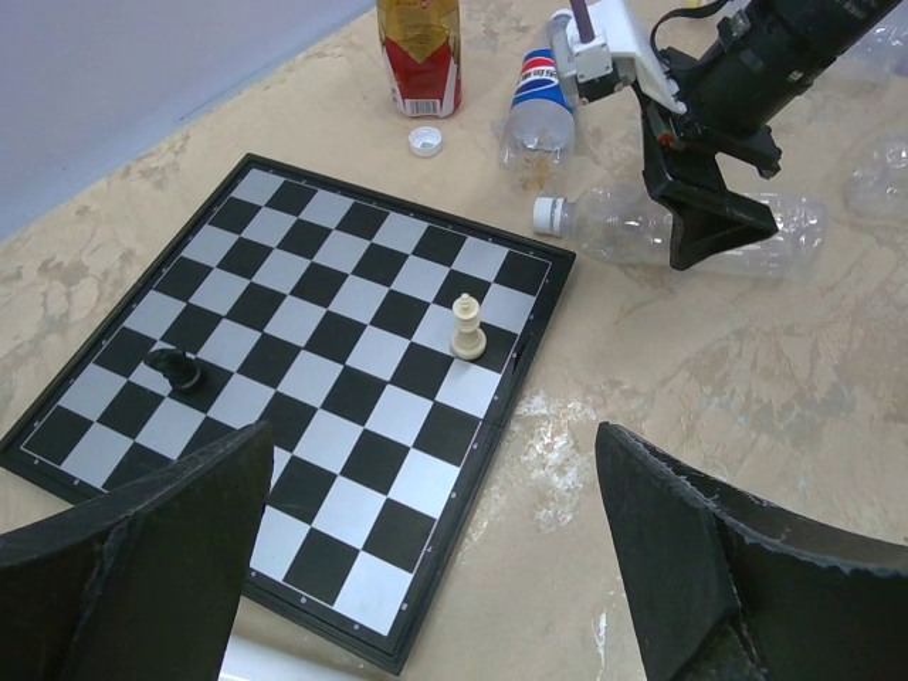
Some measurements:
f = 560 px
If the photo were a map with north at the top, would the bottle seen at (417,29) be south of the white cap seen at (546,209)? Answer: no
Which direction, right or left, would the white cap seen at (546,209) travel in this view if relocated farther from the gripper on the same side? Answer: right
Should the camera pan left to bring the chessboard seen at (307,287) to the centre of the shot? Answer: yes
